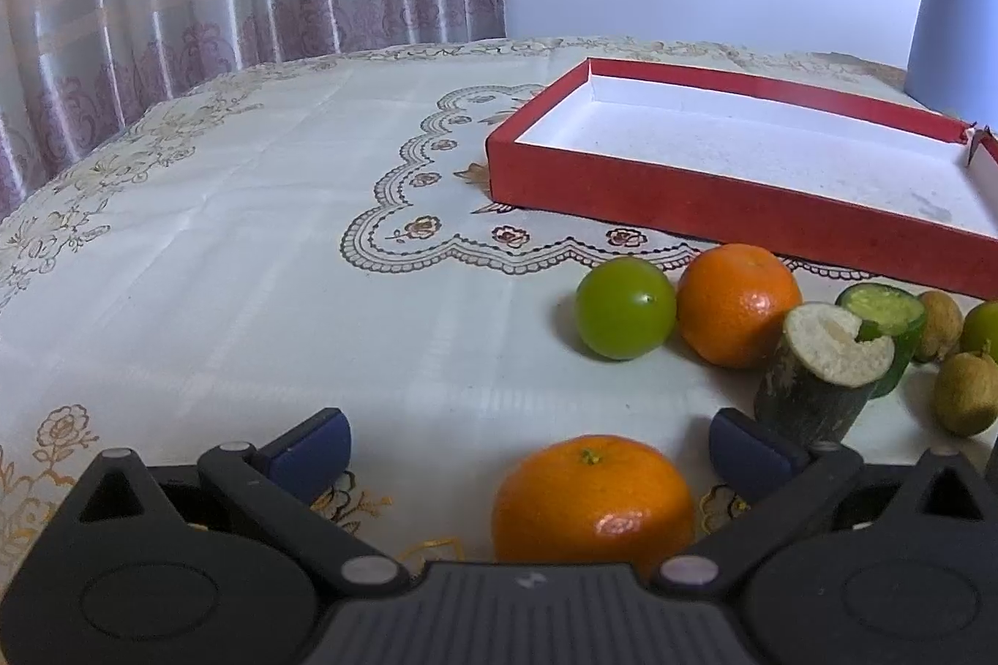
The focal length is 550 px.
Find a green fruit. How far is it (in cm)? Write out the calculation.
Pixel: (625, 310)
Opposite edges: (625, 257), (625, 361)
Size in the image = 361 - 257 = 104 px
Physical size: about 3.3 cm
Depth = focal length * physical size / size in the image = 550 * 3.3 / 104 = 17.5 cm
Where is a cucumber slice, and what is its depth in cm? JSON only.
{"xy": [884, 316], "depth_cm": 14.7}
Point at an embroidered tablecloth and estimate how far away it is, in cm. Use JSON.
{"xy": [254, 257], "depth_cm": 24.3}
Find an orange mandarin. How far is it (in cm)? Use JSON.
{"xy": [594, 506], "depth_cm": 9.8}
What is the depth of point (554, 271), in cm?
22.5
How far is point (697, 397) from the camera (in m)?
0.165
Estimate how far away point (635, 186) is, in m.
0.236
